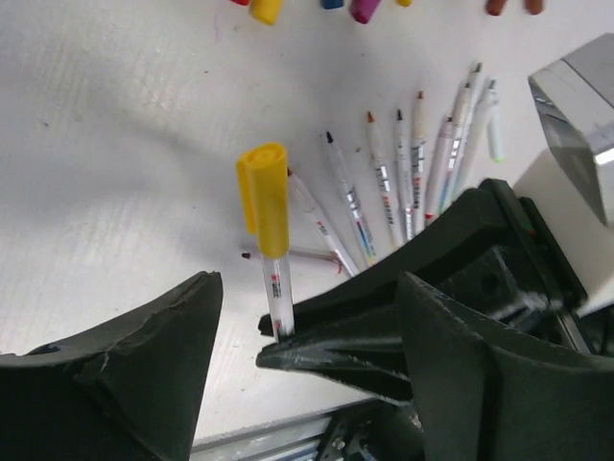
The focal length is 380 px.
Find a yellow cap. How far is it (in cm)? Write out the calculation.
Location: (263, 165)
Edges: (242, 201), (287, 200)
Apparent span = sqrt((287 - 242)**2 + (201 - 200)**2) = 45 px
True span ~ 1.3 cm
Depth = focal length * true span / apparent span = 380 * 1.3 / 45 = 11.0 cm
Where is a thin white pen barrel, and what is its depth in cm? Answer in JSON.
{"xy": [275, 269], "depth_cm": 13.4}
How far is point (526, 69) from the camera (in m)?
0.342
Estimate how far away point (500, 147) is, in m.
0.357
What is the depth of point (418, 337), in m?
0.118
